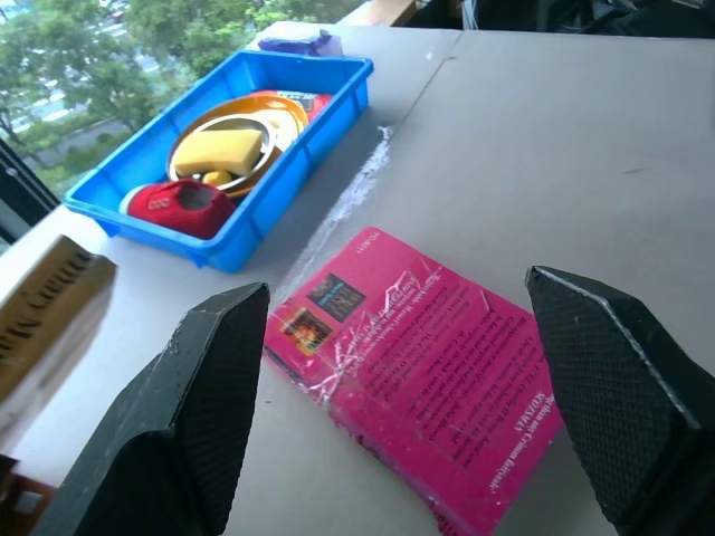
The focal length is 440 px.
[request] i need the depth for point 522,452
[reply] Looks like 9.4 in.
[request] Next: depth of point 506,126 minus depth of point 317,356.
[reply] Estimated 6.8 in.
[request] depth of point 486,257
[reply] It's roughly 14.4 in from the lens.
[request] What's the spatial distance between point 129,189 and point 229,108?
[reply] That's roughly 5.8 in.
